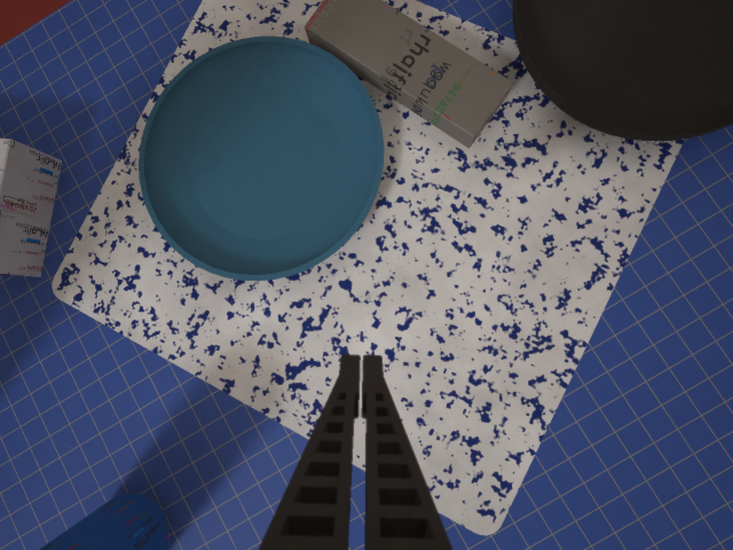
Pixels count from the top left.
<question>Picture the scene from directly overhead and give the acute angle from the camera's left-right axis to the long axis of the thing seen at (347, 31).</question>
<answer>around 36°</answer>
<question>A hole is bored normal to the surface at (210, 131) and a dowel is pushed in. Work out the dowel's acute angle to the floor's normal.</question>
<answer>around 0°</answer>
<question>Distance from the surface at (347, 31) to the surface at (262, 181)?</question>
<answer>around 14.2 cm</answer>
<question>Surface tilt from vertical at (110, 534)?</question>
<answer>around 0°</answer>
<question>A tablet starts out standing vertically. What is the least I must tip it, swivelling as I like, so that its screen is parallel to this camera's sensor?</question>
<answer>around 84°</answer>
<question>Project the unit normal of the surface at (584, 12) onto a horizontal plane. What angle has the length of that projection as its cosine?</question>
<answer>around 90°</answer>
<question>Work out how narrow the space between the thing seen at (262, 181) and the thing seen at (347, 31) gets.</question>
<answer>around 0.5 cm</answer>
